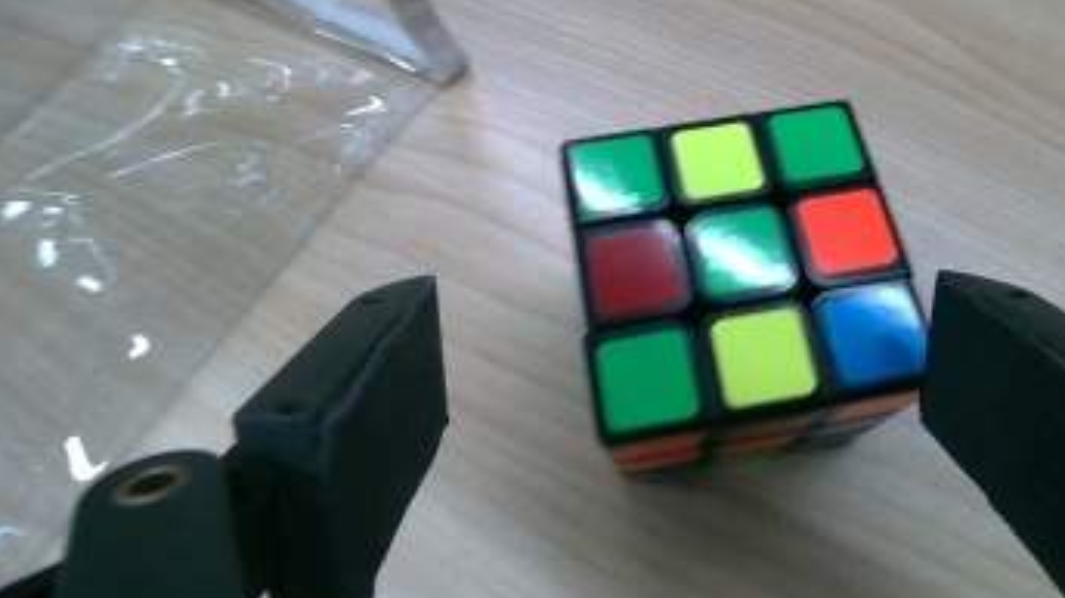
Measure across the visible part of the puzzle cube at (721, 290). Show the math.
True size ≈ 5.6 cm
Endpoints: (585, 311), (904, 264)
Size in the image = sqrt((904 - 585)^2 + (311 - 264)^2) = 322 px
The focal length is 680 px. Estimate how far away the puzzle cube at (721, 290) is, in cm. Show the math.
Depth = focal length * true size / size in the image = 680 * 5.6 / 322 = 11.8 cm
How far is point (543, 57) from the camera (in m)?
0.203
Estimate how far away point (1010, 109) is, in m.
0.189
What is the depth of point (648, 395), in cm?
10.8
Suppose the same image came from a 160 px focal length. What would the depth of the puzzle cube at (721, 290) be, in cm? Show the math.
Depth = focal length * true size / size in the image = 160 * 5.6 / 322 = 2.8 cm
